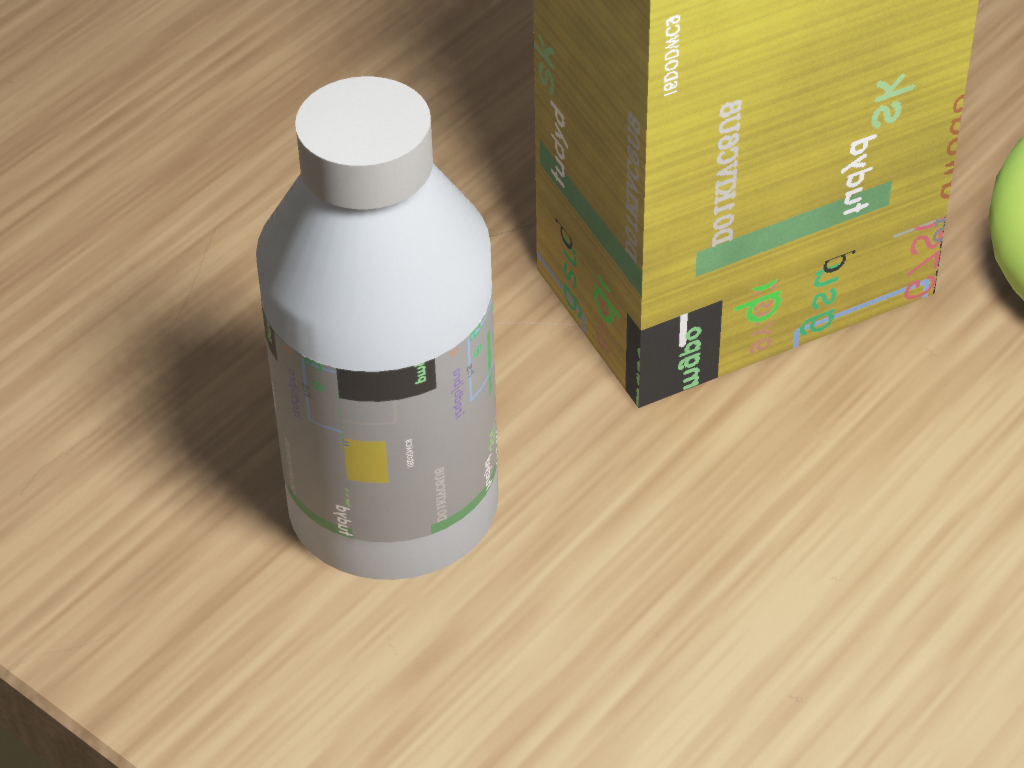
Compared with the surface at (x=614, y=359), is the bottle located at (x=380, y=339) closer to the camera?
Yes
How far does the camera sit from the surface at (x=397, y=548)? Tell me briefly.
Maybe 62.1 cm.
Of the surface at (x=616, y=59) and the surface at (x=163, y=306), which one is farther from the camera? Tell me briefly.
Probably the surface at (x=163, y=306).
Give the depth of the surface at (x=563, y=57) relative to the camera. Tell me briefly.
Roughly 62.9 cm.
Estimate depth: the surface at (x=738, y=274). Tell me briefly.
I'd say 64.9 cm.
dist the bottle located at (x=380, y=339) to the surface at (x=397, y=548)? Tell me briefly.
I'd say 7.5 cm.
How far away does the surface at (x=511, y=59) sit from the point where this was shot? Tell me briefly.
76.8 cm from the camera.
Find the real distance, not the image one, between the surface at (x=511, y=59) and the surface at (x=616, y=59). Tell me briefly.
Close to 17.4 cm.
